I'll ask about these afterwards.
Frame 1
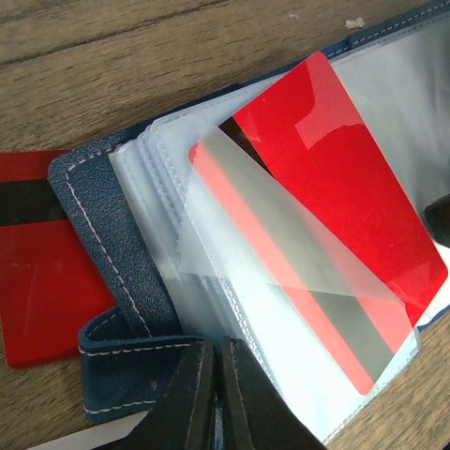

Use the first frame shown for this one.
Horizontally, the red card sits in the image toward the left.
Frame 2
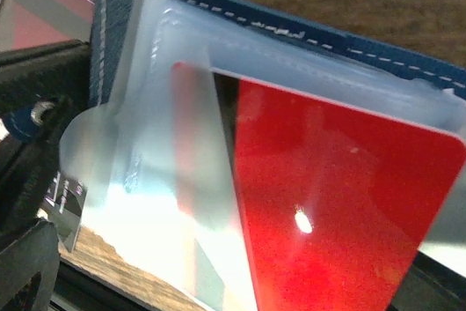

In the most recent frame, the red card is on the right.
